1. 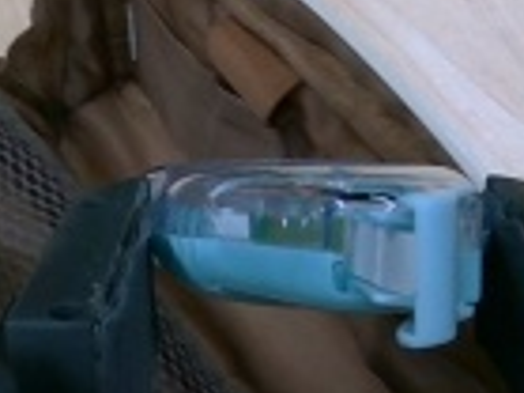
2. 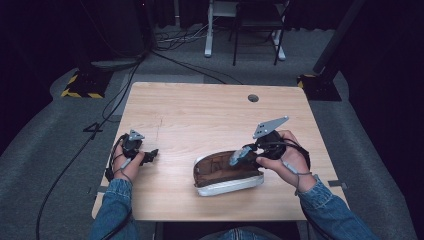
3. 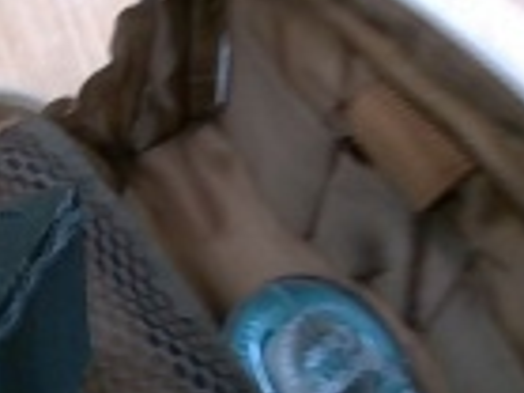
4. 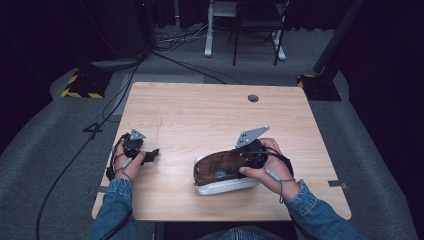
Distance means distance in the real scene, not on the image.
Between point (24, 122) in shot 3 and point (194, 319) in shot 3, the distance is 6.3 cm.
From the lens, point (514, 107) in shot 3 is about 13.2 cm away.
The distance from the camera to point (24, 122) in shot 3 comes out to 19.1 cm.
